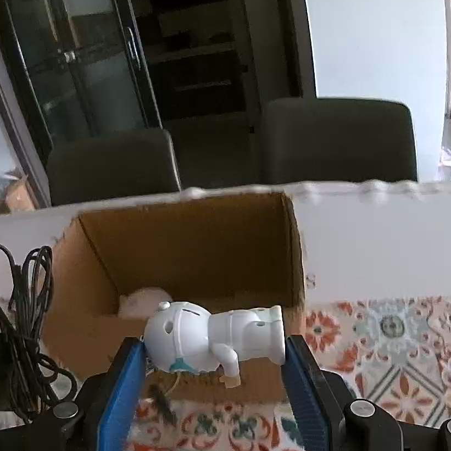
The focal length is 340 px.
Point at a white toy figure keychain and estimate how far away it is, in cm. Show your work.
Location: (186, 339)
Endpoints: (143, 342), (284, 347)
Apparent size = √((284 - 143)² + (347 - 342)²) = 141 px
Actual size ≈ 4.7 cm
Depth = focal length · actual size / apparent size = 340 · 4.7 / 141 = 11.3 cm
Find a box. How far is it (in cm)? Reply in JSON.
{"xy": [217, 252], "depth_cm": 37.5}
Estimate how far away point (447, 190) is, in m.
0.53
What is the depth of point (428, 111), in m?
1.16
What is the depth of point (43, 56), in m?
1.34
